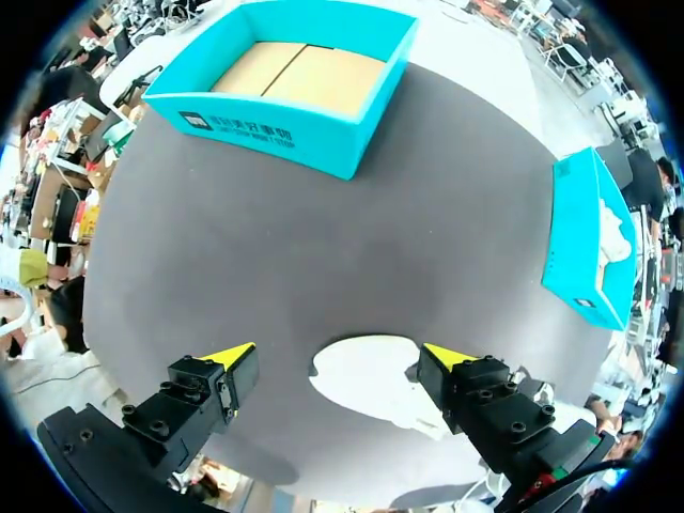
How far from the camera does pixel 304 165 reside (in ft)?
1.021

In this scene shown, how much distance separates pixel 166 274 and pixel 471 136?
601 mm

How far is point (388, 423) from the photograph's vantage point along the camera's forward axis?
30.4cm

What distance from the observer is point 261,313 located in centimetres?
30.9

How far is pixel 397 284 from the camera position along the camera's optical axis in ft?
1.018

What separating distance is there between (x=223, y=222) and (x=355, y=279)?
0.217m

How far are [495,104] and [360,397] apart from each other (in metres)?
0.611

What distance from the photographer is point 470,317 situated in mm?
309

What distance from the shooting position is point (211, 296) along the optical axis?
0.310 metres

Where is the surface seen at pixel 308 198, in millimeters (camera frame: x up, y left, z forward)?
(91, 45, 313)

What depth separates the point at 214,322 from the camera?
0.309 m

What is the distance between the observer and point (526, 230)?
0.312 m

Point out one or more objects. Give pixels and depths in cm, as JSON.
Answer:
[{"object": "shoe", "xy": [369, 383], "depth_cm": 23.7}, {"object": "empty box", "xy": [299, 86], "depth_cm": 31.3}]

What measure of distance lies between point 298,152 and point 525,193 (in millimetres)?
416

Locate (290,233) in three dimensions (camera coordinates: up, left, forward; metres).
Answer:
(0.040, 0.070, 0.312)
